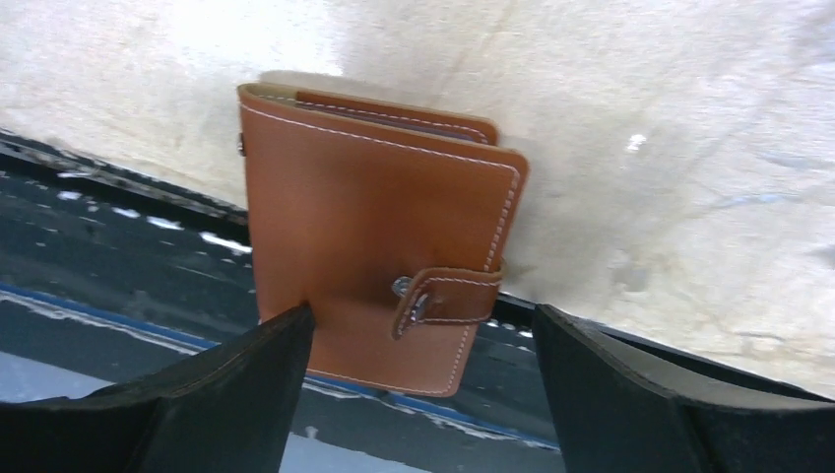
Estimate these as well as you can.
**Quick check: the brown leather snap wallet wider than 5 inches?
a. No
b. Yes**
a

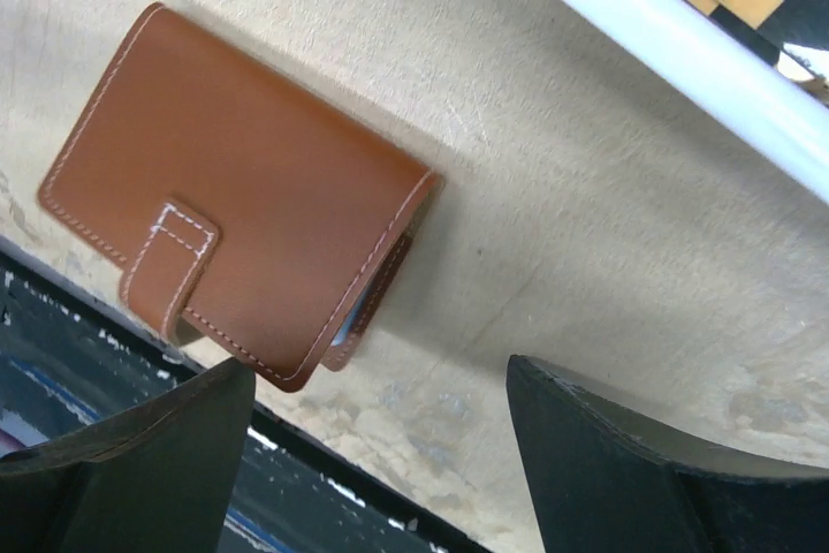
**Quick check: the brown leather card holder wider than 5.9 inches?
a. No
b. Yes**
a

